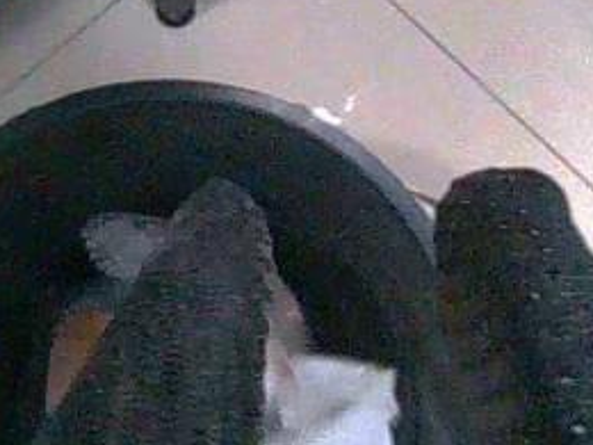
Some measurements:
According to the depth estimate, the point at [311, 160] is 419 mm from the camera.
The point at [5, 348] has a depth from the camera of 516 mm.
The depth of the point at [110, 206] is 492 mm.
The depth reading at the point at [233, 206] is 94 mm.
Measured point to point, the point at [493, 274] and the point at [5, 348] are 474 mm apart.
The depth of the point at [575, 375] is 68 mm.
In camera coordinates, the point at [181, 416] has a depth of 66 mm.
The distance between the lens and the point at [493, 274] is 81 mm.
